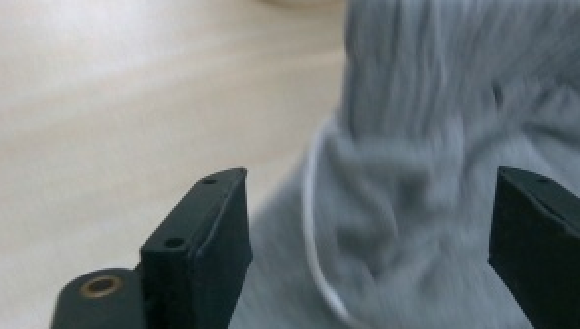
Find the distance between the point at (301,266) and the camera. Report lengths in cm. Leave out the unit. 15.8
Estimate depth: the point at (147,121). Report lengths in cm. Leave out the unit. 18.7
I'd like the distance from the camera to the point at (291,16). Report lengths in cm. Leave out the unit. 23.0
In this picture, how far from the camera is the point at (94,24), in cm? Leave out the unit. 21.0
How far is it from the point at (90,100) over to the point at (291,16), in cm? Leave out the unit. 10.7
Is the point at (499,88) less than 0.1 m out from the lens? No
